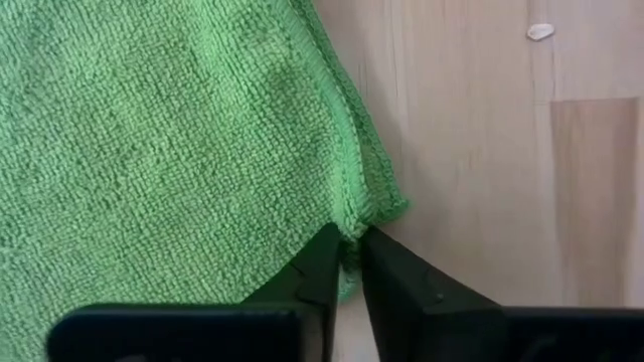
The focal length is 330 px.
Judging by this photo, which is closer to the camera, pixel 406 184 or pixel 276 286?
pixel 276 286

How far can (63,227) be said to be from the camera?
10.6 centimetres

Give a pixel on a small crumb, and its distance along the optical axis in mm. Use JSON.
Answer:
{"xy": [540, 31], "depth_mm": 102}

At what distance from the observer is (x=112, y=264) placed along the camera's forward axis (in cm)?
10.8

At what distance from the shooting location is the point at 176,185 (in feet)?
0.347

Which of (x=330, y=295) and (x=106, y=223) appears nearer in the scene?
(x=330, y=295)

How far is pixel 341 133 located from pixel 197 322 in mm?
76

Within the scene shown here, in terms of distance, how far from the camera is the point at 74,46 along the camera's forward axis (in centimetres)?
10.3

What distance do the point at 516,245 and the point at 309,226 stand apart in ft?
0.229

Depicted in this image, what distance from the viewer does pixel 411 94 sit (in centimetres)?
10.6

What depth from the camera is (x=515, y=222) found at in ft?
0.354

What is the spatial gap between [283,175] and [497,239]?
74mm

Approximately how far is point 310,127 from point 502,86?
0.207ft

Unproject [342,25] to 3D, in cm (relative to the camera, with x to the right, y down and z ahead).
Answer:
(0.6, -5.1, 10.5)

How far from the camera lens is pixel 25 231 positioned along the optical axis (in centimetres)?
10.5

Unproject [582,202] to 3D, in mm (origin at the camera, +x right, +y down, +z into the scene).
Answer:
(85, 6, 106)

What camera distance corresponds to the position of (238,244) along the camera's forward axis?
106mm
